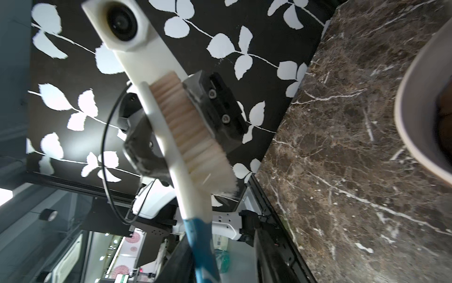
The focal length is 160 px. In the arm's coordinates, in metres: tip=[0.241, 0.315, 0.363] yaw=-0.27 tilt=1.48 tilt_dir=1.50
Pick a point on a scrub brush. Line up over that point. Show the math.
Scrub brush: pixel (186, 137)
Going straight down, the gripper lands: right of the picture
Offset right in the picture ~ 0.035 m (measured parallel to the ground, though from here the point appears left of the landing spot)
Offset up in the picture ~ 0.028 m
Picture right, in the arm's axes = (cos(yaw), sin(yaw)) = (cos(-0.27), sin(-0.27)) = (0.964, -0.267)
Picture up, in the arm's axes = (-sin(yaw), cos(yaw)) = (0.267, 0.964)
Move = offset right * picture right + offset up * picture up = 0.035 * (0.964, -0.267) + 0.028 * (0.267, 0.964) = (0.041, 0.018) m
Goal = tip + move = (0.241, 0.315) + (0.041, 0.018) = (0.282, 0.333) m
Distance to move = sqrt(0.041**2 + 0.018**2) = 0.045 m
Lined up before moving (within 0.02 m)? 0.045 >= 0.02, so no
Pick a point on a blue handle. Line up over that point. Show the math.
Blue handle: pixel (202, 247)
Going straight down, the gripper lands: right of the picture
Offset right in the picture ~ 0.010 m (measured parallel to the ground, though from here the point appears left of the landing spot)
Offset up in the picture ~ -0.012 m
Picture right, in the arm's axes = (cos(yaw), sin(yaw)) = (cos(-0.27), sin(-0.27)) = (0.964, -0.267)
Picture up, in the arm's axes = (-sin(yaw), cos(yaw)) = (0.267, 0.964)
Move = offset right * picture right + offset up * picture up = 0.010 * (0.964, -0.267) + (-0.012) * (0.267, 0.964) = (0.006, -0.014) m
Goal = tip + move = (0.241, 0.315) + (0.006, -0.014) = (0.247, 0.301) m
Distance to move = sqrt(0.006**2 + (-0.014)**2) = 0.015 m
Lined up before moving (within 0.02 m)? 0.015 < 0.02, so yes
